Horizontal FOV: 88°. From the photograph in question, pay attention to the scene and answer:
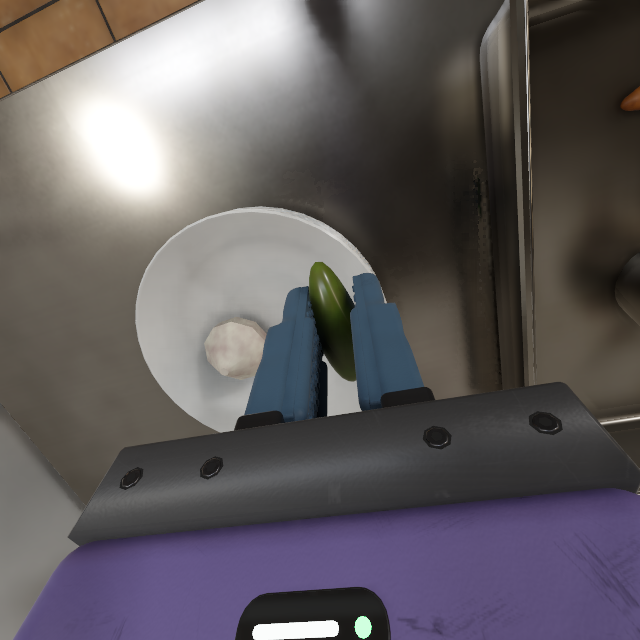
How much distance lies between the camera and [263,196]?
9.73 inches

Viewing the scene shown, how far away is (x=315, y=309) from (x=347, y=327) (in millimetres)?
16

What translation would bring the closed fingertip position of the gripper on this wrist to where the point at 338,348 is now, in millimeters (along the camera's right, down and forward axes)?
(0, 19, -11)

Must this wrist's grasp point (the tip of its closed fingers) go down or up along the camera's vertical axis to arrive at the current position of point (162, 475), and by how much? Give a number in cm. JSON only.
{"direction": "down", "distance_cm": 3.7}

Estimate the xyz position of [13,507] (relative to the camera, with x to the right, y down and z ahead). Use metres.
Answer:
(-0.364, 0.223, 0.390)

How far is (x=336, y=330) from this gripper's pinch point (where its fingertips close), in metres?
0.018

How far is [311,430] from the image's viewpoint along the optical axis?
0.066 metres

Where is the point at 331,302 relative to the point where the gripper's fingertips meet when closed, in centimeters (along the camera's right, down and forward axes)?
(-0.3, -0.1, -1.8)

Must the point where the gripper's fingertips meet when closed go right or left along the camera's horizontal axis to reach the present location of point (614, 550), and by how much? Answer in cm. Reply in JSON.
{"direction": "right", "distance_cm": 2.7}

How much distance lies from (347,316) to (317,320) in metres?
0.013

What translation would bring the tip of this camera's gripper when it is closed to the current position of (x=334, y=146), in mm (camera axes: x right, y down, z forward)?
(2, -116, 78)

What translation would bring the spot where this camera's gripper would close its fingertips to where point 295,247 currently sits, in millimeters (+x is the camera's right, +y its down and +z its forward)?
(-25, -43, 70)

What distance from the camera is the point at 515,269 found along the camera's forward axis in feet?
0.682

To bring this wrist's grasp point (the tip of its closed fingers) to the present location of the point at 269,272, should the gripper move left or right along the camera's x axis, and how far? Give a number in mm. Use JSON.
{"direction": "left", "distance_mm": 45}

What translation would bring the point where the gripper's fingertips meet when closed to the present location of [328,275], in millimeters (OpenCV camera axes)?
(-4, -12, -17)

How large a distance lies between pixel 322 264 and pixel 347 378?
0.177 ft

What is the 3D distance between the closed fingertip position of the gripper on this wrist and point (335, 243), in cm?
5.8

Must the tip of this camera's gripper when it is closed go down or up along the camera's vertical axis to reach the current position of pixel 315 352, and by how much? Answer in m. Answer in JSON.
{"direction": "down", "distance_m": 0.019}

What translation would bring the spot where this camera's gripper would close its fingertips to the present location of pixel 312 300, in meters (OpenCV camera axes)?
(-0.011, -0.002, -0.014)

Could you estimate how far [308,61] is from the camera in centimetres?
21.3
